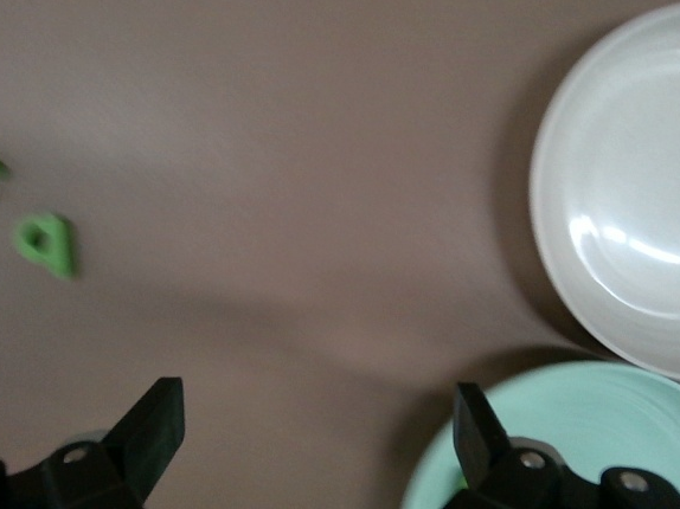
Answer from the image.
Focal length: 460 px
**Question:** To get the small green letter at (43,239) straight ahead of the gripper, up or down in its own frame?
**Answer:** Up.

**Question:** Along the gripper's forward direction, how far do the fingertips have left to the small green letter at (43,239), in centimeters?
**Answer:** Approx. 8.5 cm.

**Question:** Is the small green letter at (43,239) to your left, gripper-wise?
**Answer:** Yes.

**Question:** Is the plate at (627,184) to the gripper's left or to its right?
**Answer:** Right.

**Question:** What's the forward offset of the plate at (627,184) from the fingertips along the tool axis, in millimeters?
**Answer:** Approx. 100 mm.

